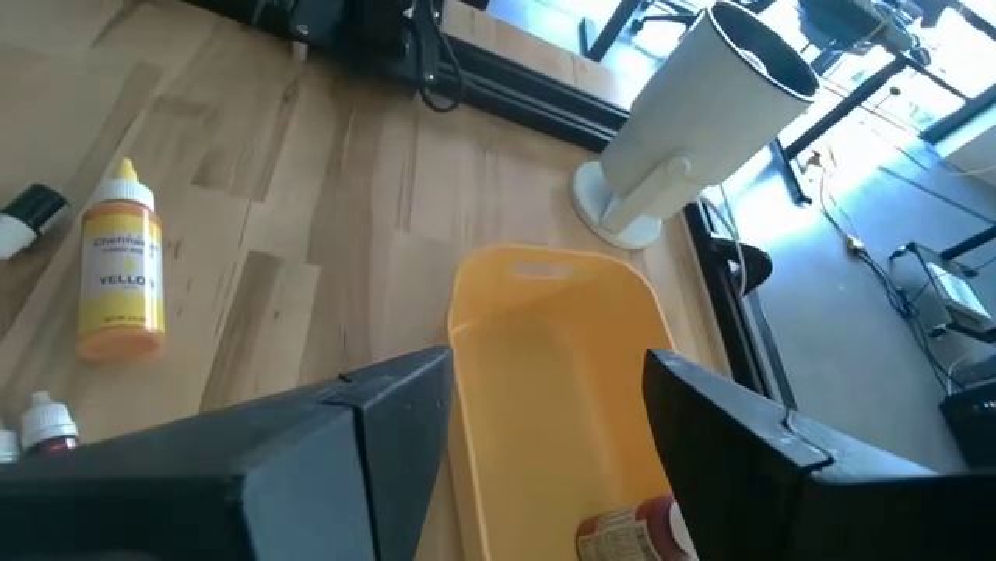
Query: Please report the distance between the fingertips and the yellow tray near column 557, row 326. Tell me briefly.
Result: approx 273mm
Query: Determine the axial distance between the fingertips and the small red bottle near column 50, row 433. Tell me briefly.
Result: Approx. 81mm.
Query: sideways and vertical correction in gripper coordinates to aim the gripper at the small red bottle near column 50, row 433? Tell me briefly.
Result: It's 207mm left and 81mm down in the gripper's frame.
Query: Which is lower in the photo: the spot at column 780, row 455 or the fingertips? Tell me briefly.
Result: The spot at column 780, row 455 is lower in the photo.
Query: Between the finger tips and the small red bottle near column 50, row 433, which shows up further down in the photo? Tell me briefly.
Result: In the photo, the small red bottle near column 50, row 433 appears further down.
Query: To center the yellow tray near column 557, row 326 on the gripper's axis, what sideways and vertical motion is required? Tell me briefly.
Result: The gripper should go 27mm right and 110mm down.
